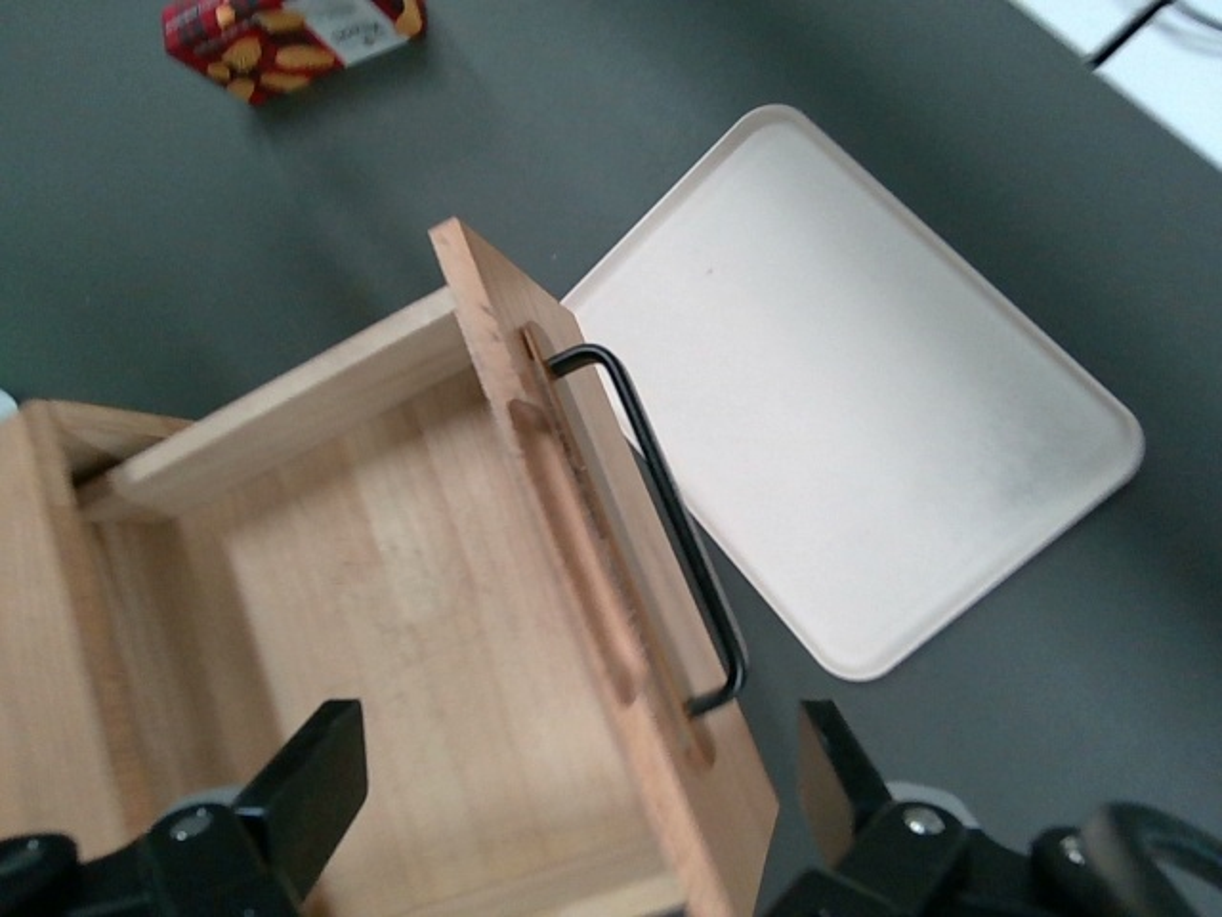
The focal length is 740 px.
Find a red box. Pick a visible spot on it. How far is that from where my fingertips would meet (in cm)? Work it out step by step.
Where the fingertips would meet: at (573, 712), depth ≈ 15.5 cm
Red box: at (260, 48), depth ≈ 65.3 cm
Ahead = object depth - fingertip depth = 65.3 - 15.5 = 49.8 cm
Right of the fingertips ≈ -31.2 cm
Down from the fingertips ≈ -42.2 cm
Straight-line distance = sqrt(ahead^2 + right^2 + down^2) = sqrt(49.8^2 + (-31.2)^2 + (-42.2)^2) = 72.3 cm
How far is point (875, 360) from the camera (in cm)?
54.4
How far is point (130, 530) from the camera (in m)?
0.412
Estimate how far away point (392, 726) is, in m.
0.388
